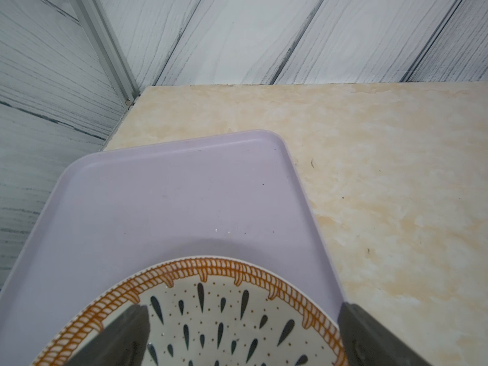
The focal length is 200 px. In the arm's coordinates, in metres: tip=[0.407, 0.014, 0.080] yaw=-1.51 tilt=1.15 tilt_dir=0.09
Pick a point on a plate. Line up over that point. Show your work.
Plate: at (222, 301)
Going straight down, the gripper lands at: (239, 326)
Error right in the picture ≈ -0.012 m
Error up in the picture ≈ 0.015 m
Picture right, in the arm's axes = (cos(yaw), sin(yaw)) = (cos(-1.51), sin(-1.51)) = (0.061, -0.998)
Picture up, in the arm's axes = (-sin(yaw), cos(yaw)) = (0.998, 0.061)
Move = error right · picture right + error up · picture up = -0.012 · (0.061, -0.998) + 0.015 · (0.998, 0.061) = (0.014, 0.013) m
New position = tip + move = (0.407, 0.014) + (0.014, 0.013) = (0.421, 0.027) m
Distance to move = √(0.014² + 0.013²) = 0.019 m
Lined up to begin with (within 0.02 m)? 0.019 < 0.02, so yes
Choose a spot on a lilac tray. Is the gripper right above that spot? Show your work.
Lilac tray: at (174, 190)
Going straight down, the gripper lands at: (239, 326)
Error right in the picture ≈ -0.071 m
Error up in the picture ≈ 0.121 m
Picture right, in the arm's axes = (cos(yaw), sin(yaw)) = (cos(-1.51), sin(-1.51)) = (0.061, -0.998)
Picture up, in the arm's axes = (-sin(yaw), cos(yaw)) = (0.998, 0.061)
Move = error right · picture right + error up · picture up = -0.071 · (0.061, -0.998) + 0.121 · (0.998, 0.061) = (0.116, 0.078) m
New position = tip + move = (0.407, 0.014) + (0.116, 0.078) = (0.523, 0.092) m
Distance to move = √(0.116² + 0.078²) = 0.140 m
Lined up (within 0.02 m)? 0.140 ≥ 0.02, so no
